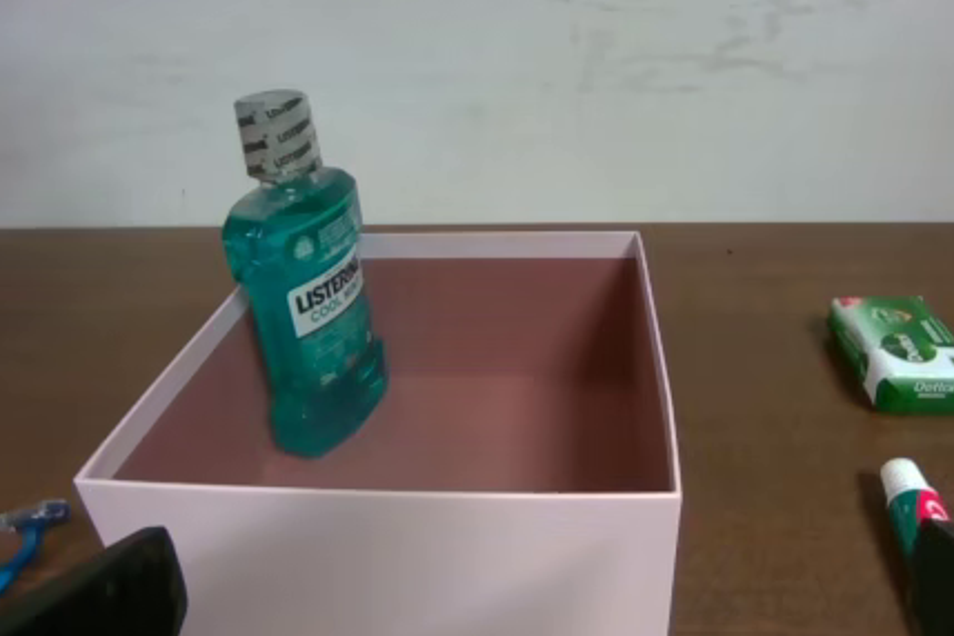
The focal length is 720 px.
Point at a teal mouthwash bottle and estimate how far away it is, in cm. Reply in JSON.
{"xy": [294, 223], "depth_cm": 31.3}
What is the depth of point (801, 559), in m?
0.305
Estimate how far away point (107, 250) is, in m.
0.616
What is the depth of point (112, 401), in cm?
42.4
